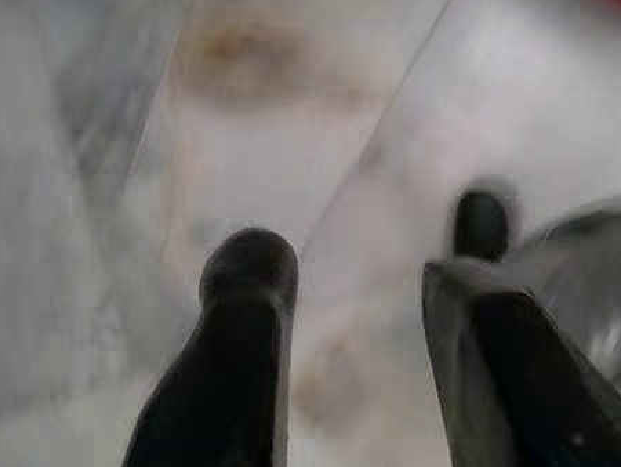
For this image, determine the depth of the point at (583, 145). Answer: 23.4 inches
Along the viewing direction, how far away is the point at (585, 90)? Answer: 23.1 inches
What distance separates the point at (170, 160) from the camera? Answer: 26.2 inches
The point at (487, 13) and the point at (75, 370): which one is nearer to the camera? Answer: The point at (487, 13)
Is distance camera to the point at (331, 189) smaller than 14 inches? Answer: No
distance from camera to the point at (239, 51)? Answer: 25.1 inches
